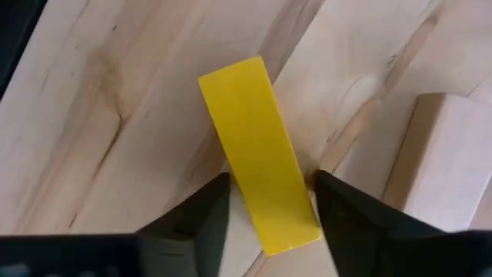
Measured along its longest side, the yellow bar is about 7.4 centimeters.
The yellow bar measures 2.4 centimeters across.
